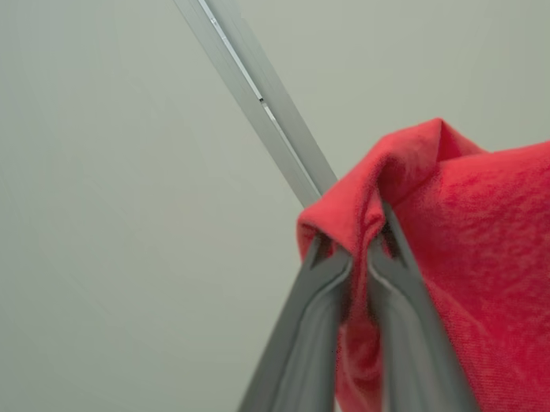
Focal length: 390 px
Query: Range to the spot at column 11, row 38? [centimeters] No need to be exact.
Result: 50 cm
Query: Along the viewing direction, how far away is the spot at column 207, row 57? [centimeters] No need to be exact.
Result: 57 cm
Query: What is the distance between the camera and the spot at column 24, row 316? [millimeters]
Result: 522 mm
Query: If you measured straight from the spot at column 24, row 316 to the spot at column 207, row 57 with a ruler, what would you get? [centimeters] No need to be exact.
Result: 41 cm
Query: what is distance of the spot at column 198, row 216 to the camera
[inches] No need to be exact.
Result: 23 in
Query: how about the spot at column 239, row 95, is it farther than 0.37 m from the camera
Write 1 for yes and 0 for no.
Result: 1
